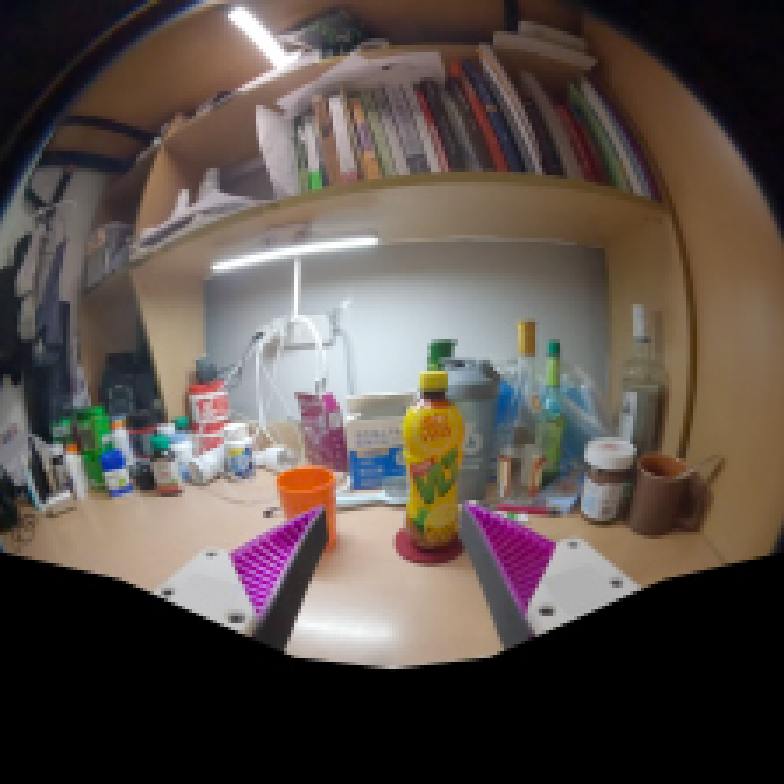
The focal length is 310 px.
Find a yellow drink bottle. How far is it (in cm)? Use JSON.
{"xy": [432, 460], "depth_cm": 30.9}
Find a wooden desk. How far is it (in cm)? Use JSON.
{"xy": [393, 603], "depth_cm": 25.2}
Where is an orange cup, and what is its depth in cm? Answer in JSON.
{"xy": [309, 495], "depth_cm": 32.4}
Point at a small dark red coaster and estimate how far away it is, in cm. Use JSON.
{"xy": [425, 558], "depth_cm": 32.2}
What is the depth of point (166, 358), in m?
0.560
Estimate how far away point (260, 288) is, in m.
0.758
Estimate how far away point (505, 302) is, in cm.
67.6
